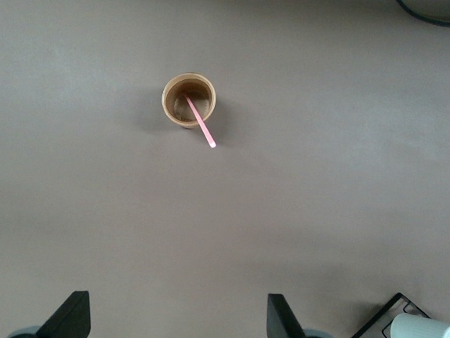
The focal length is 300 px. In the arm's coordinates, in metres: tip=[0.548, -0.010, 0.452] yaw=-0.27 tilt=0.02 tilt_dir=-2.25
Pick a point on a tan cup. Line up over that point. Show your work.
Tan cup: pixel (194, 85)
Where the gripper would land: (195, 188)
Offset right in the picture ≈ 0.003 m
Offset up in the picture ≈ 0.190 m
Picture right, in the arm's axes = (cos(yaw), sin(yaw)) = (cos(-0.27), sin(-0.27)) = (0.964, -0.267)
Picture up, in the arm's axes = (-sin(yaw), cos(yaw)) = (0.267, 0.964)
Move = offset right × picture right + offset up × picture up = 0.003 × (0.964, -0.267) + 0.190 × (0.267, 0.964) = (0.054, 0.182) m
Goal = tip + move = (0.548, -0.010) + (0.054, 0.182) = (0.602, 0.172) m
Distance to move = √(0.054² + 0.182²) = 0.190 m
Lined up to begin with (within 0.02 m)? 0.190 ≥ 0.02, so no
